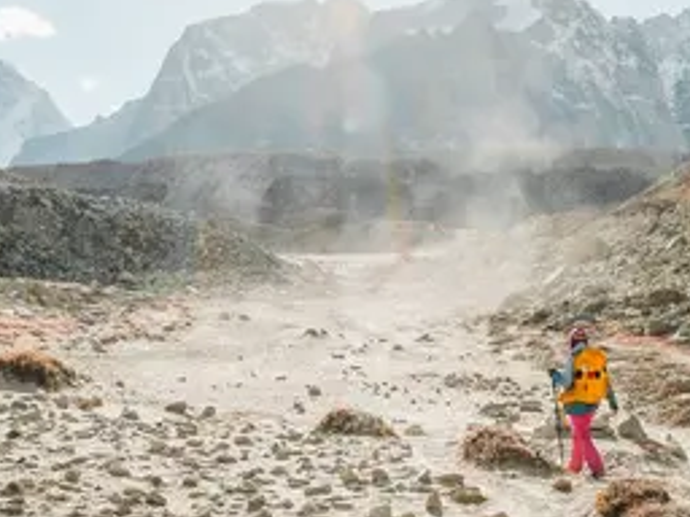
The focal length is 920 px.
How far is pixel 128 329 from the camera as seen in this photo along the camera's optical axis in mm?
37680

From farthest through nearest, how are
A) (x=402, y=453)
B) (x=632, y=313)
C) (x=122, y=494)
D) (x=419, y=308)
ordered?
(x=419, y=308) → (x=632, y=313) → (x=402, y=453) → (x=122, y=494)

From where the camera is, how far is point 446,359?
109 feet

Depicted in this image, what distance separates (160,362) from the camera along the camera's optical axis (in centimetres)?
3079

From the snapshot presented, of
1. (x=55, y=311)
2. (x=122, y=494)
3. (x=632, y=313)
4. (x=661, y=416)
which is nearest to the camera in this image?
(x=122, y=494)

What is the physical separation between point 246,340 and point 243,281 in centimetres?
2833

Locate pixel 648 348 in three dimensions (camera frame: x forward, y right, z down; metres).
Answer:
(27.93, 9.14, 2.68)

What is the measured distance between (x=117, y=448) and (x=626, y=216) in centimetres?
5435

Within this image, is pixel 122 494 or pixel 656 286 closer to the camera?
pixel 122 494

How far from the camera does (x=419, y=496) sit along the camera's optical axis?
13.3 metres

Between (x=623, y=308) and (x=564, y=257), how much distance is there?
80.9 feet

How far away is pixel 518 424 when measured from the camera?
64.7 feet

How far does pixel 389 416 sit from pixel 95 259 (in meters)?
41.3

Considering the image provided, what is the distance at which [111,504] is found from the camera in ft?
39.9

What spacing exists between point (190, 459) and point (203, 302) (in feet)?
123

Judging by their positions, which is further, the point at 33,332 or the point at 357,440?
the point at 33,332

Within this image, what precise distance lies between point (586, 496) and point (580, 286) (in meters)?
30.9

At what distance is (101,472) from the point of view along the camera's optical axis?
46.0ft

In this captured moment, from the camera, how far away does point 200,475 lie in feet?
46.8

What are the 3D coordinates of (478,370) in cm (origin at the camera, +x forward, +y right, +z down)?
(2986, 429, 354)

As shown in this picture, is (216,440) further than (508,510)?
Yes

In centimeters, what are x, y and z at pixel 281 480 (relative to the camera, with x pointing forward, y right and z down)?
(1423, -96, 334)

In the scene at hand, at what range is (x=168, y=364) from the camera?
30.2 meters
